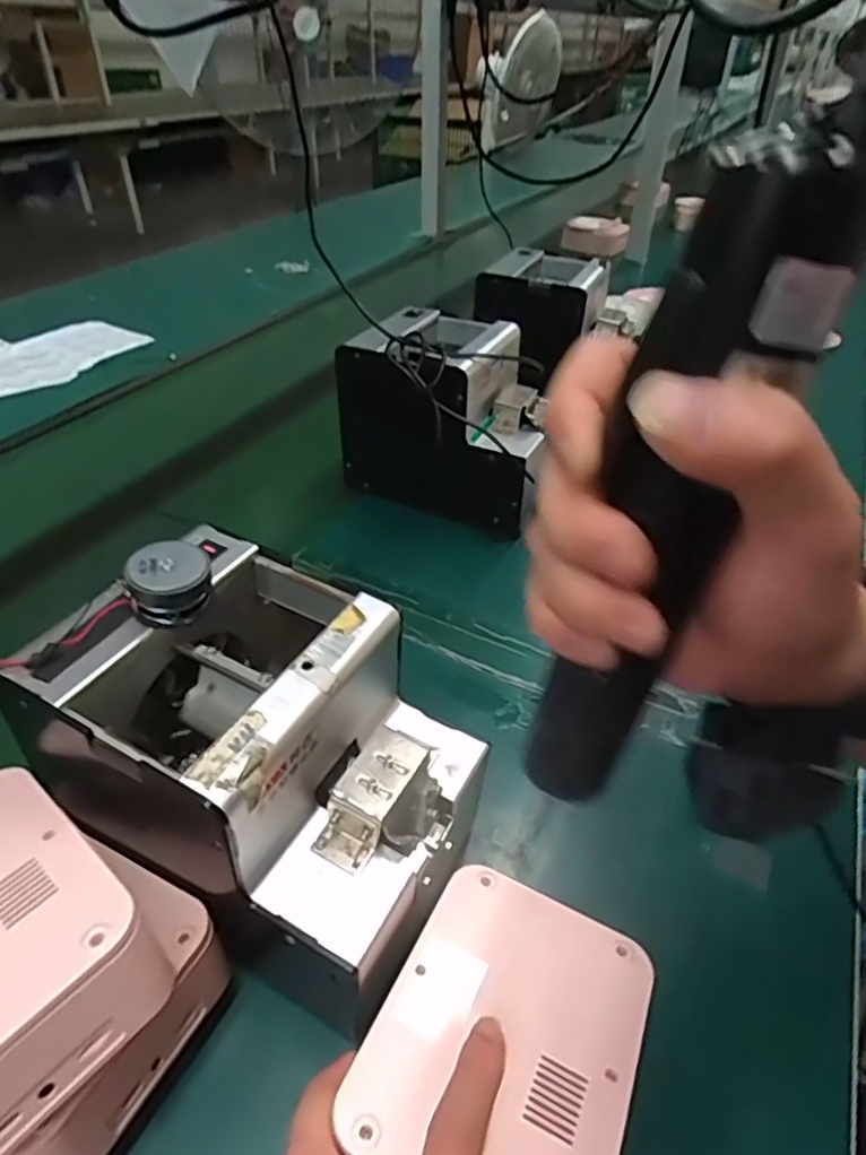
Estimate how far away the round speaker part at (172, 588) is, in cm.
30.5
